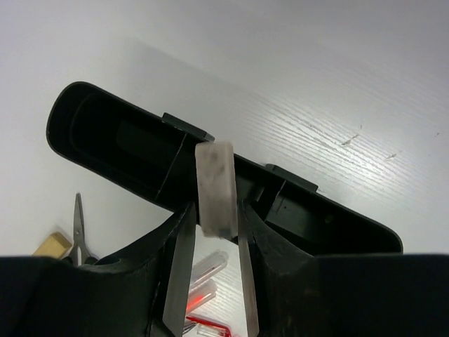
**Question:** To center the gripper on the scissors at (88, 259), go left or right?
**Answer:** left

**Question:** Tell me how far the end effector's fingertips are from the white speckled eraser block at (214, 157). Measure in millimeters.
**Answer:** 27 mm

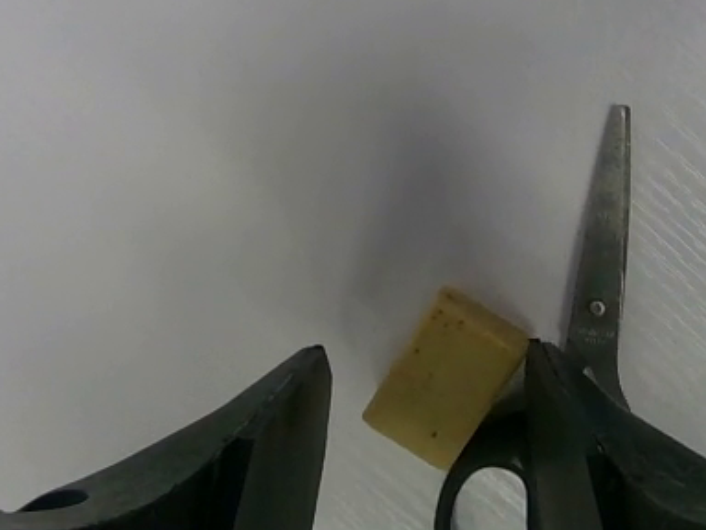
**Question:** To center the gripper on the scissors at (499, 444), go left or right?
**Answer:** right

**Question:** Tell me how far the end effector's fingertips are from the beige eraser at (462, 356). Measure in millimeters.
**Answer:** 7 mm

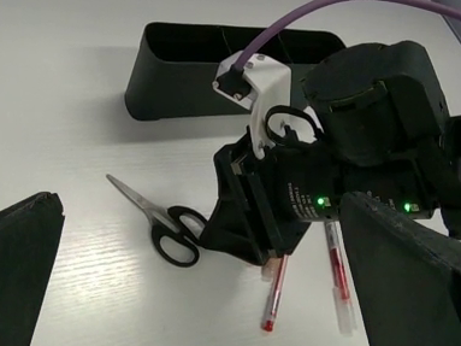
**Question:** To center the gripper on the scissors at (167, 226), go left or right?
**Answer:** left

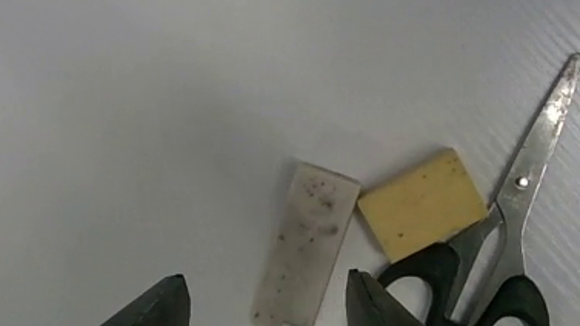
**Question:** To center the gripper on the blade at (522, 183), go left or right?
**Answer:** right

